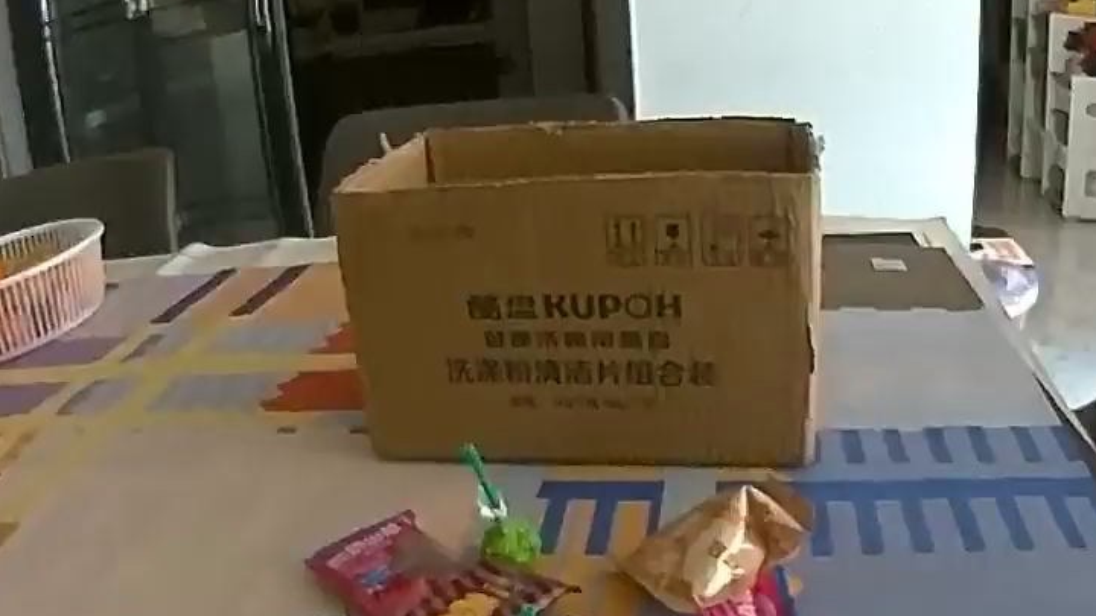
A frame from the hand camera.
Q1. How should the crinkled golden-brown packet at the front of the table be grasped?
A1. It should be pinched gently by a raised fold so that its contents are not crushed.

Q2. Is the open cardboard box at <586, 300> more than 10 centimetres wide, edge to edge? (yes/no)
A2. Yes

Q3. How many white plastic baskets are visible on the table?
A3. One basket

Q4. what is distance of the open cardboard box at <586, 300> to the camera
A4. Depth: 43.1 centimetres.

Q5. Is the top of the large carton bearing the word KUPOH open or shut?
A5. Open

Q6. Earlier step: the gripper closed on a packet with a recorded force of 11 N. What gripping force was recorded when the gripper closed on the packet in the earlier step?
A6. 11 N

